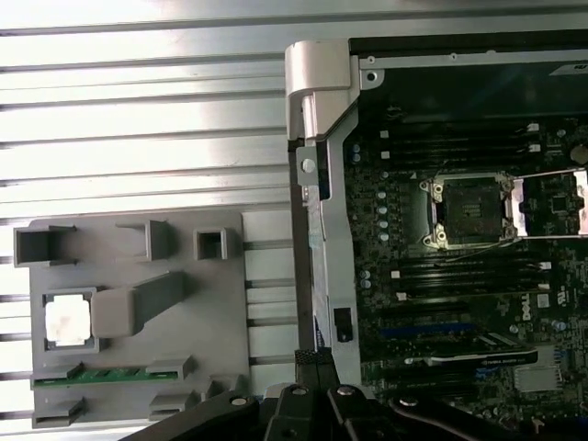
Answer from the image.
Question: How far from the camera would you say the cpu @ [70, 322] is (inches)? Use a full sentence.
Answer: Measured from the camera, the cpu @ [70, 322] is 13.9 in away.

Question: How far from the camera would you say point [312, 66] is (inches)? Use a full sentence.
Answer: Measured from the camera, point [312, 66] is 8.4 in away.

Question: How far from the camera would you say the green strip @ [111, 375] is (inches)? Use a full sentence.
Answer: Measured from the camera, the green strip @ [111, 375] is 13.8 in away.

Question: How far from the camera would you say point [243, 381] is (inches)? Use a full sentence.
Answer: Measured from the camera, point [243, 381] is 14.5 in away.

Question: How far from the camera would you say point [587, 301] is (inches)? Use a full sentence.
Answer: Measured from the camera, point [587, 301] is 14.3 in away.

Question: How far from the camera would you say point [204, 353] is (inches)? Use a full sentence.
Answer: Measured from the camera, point [204, 353] is 14.6 in away.

